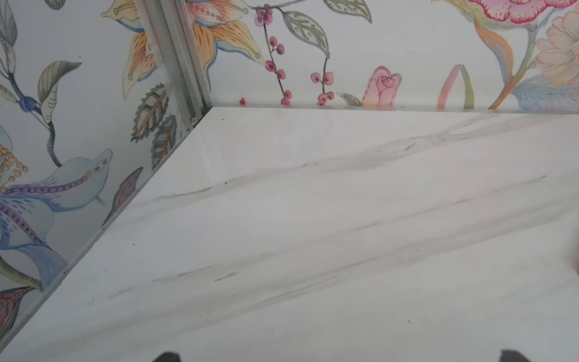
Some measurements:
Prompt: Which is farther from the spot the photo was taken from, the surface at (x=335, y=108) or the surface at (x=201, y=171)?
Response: surface at (x=335, y=108)

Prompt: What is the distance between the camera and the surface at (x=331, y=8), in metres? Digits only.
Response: 0.414

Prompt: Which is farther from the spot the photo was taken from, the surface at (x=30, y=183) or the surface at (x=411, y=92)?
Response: surface at (x=411, y=92)

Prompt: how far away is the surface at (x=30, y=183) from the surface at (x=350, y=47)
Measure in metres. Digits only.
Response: 0.364

